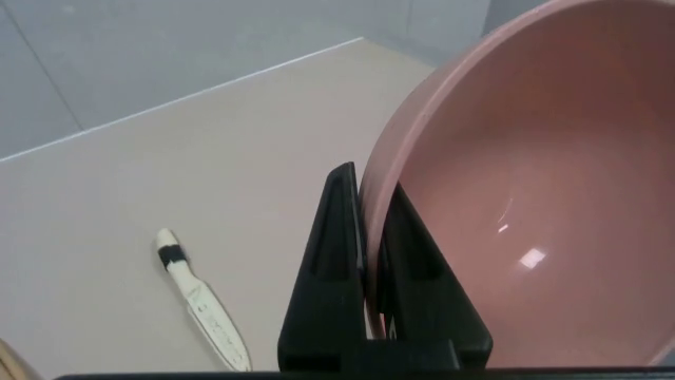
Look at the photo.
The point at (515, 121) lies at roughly 14.4 cm from the camera.
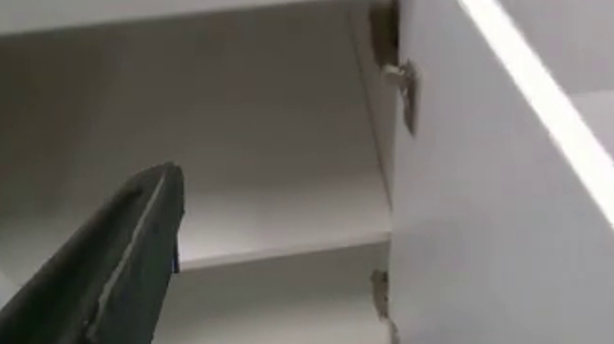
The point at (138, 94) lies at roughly 75.7 cm from the camera.
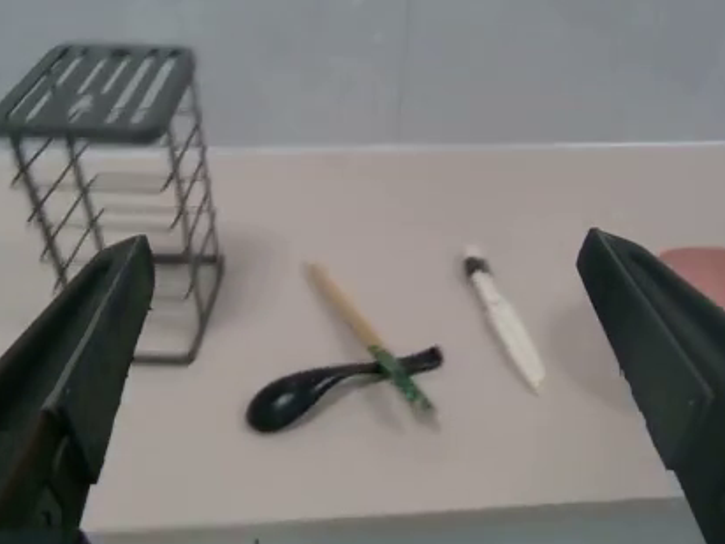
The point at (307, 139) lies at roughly 84.2 cm from the camera.
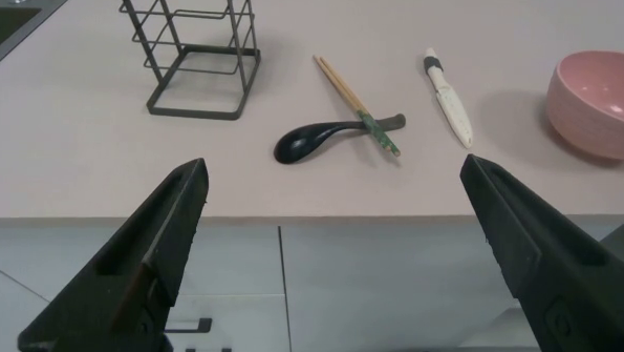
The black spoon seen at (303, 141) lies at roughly 37.0 cm from the camera.
